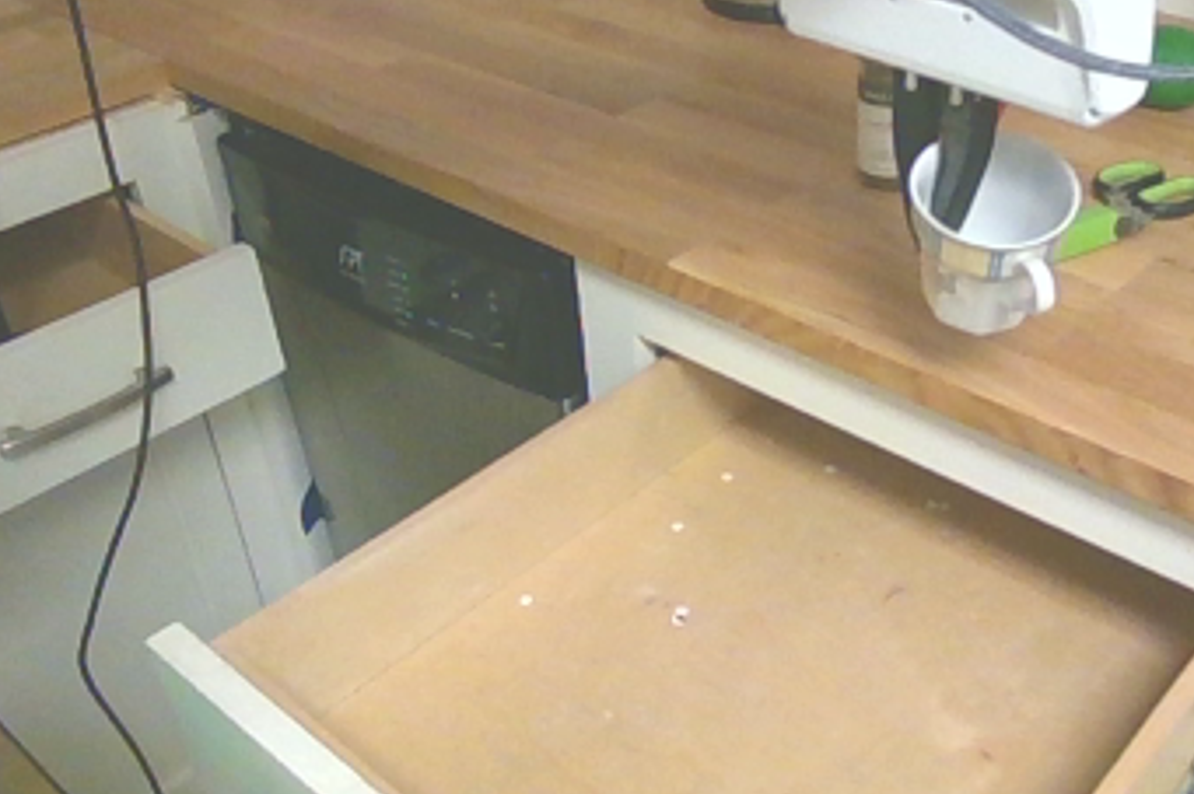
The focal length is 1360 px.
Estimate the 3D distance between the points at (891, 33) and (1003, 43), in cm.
6.6
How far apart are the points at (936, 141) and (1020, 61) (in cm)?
7.5
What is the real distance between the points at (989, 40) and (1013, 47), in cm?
1.4
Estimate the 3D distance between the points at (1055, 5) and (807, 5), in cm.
14.8
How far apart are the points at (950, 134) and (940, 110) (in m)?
0.013
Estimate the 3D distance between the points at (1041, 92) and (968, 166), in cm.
7.3
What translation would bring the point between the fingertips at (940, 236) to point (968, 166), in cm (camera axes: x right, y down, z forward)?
0.9, -3.2, -3.7
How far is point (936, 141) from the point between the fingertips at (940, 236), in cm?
5.8
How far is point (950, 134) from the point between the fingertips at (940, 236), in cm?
6.5
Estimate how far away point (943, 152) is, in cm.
67.4
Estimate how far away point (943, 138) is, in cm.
67.1
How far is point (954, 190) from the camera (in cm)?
67.9
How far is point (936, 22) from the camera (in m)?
0.638
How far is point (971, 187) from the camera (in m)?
0.689
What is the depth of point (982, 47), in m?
0.625
